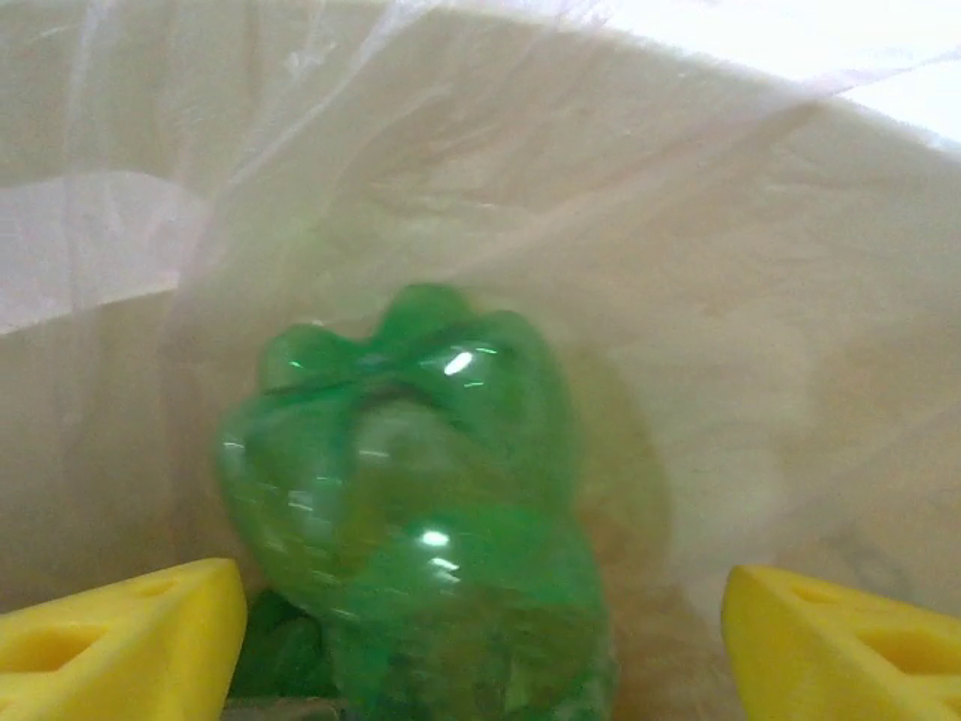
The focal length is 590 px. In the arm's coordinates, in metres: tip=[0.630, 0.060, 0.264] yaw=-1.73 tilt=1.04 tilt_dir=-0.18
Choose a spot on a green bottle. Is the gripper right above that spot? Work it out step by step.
Green bottle: pixel (448, 589)
Spot straight below the gripper: (484, 593)
Offset right in the picture ≈ -0.006 m
Offset up in the picture ≈ -0.003 m
Picture right, in the arm's axes = (cos(yaw), sin(yaw)) = (cos(-1.73), sin(-1.73)) = (-0.159, -0.987)
Picture up, in the arm's axes = (-sin(yaw), cos(yaw)) = (0.987, -0.159)
Move = offset right * picture right + offset up * picture up = -0.006 * (-0.159, -0.987) + (-0.003) * (0.987, -0.159) = (-0.002, 0.006) m
New position = tip + move = (0.630, 0.060) + (-0.002, 0.006) = (0.628, 0.066) m
Length of the move = sqrt((-0.002)^2 + 0.006^2) = 0.006 m
Lined up (within 0.02 m)? 0.006 < 0.02, so yes
